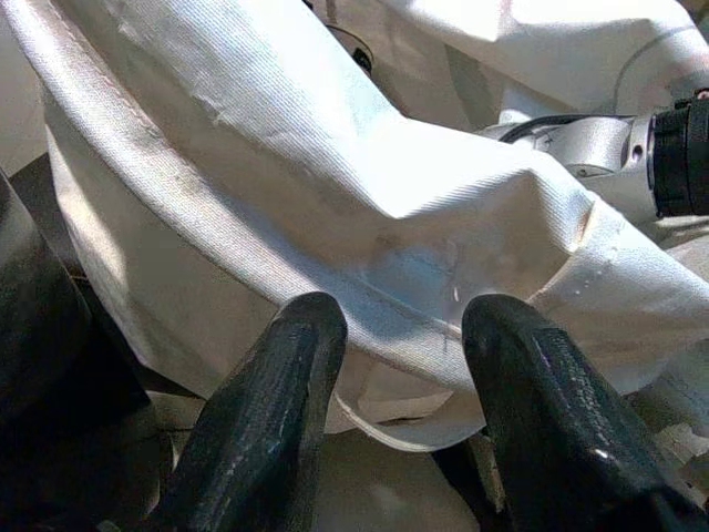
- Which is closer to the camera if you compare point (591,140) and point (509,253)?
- Point (509,253)
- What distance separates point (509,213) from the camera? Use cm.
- Approx. 11.1 centimeters
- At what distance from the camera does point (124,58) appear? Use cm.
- Approx. 12.1 centimeters
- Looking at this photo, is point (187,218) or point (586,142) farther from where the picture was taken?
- Point (586,142)
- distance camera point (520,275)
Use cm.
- Approx. 12.2 centimeters
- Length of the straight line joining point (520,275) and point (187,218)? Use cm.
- Approx. 9.5 centimeters
